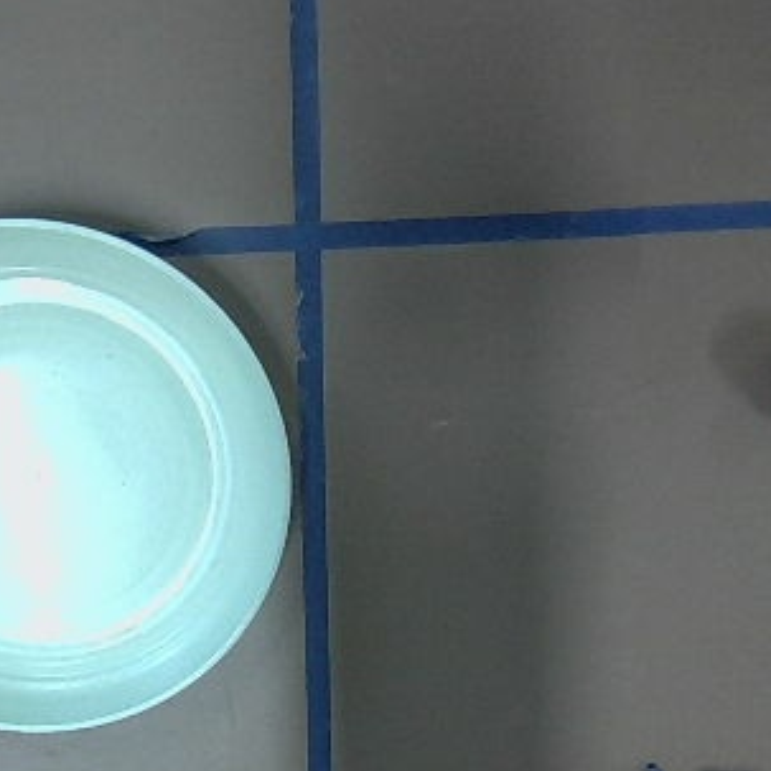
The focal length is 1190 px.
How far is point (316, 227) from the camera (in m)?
0.445
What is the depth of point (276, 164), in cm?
43.9
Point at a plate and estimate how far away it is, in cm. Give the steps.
Location: (31, 472)
Endpoints: (27, 220), (27, 731)
Span in the image = 731 − 220 = 511 px
Physical span ≈ 19.7 cm
Distance = focal length × physical span / span in the image = 1190 × 19.7 / 511 = 45.9 cm
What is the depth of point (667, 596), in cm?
48.6
